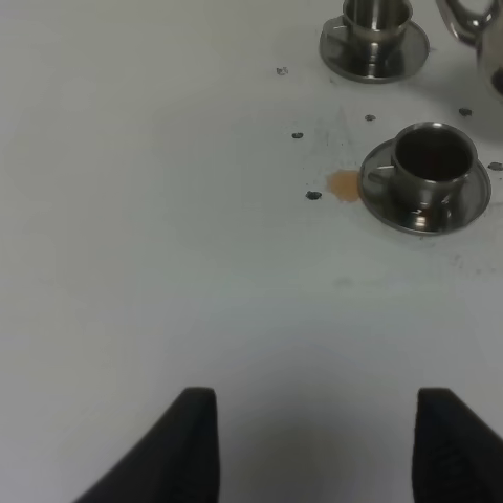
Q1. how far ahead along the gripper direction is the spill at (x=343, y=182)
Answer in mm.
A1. That'd be 344 mm.

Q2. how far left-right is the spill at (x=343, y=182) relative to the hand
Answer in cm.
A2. 2.8 cm right to line up with the spill at (x=343, y=182).

